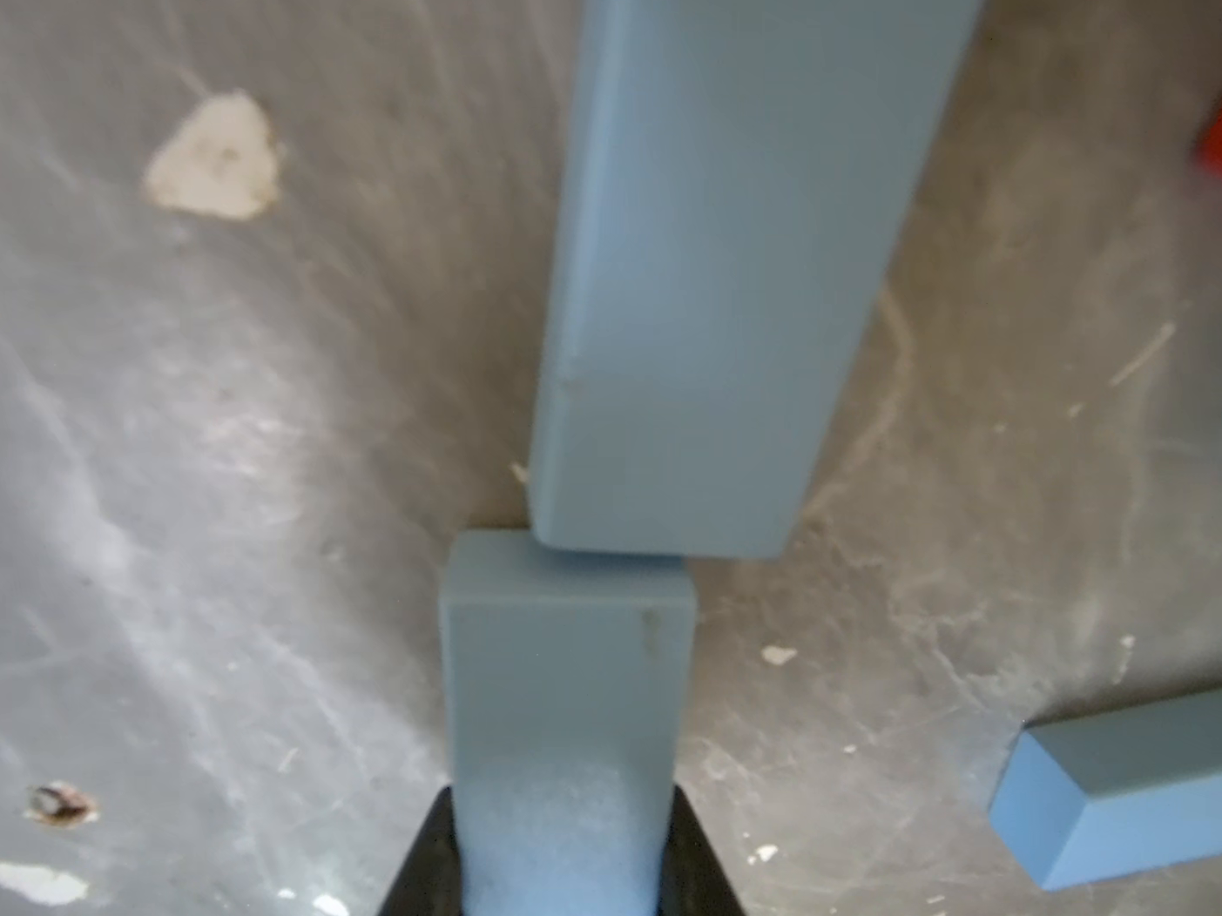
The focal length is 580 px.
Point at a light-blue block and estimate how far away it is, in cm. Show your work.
Location: (573, 866)
Edge pixels: (449, 735), (673, 762)
Size in pixels = √((673 − 449)² + (762 − 735)²) = 226 px
True size ≈ 2.9 cm
Depth = focal length × true size / size in pixels = 580 × 2.9 / 226 = 7.4 cm
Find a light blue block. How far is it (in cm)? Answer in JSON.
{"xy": [759, 97], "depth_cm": 4.5}
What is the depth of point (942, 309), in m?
0.071
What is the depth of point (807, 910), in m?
0.138
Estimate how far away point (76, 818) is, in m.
0.096
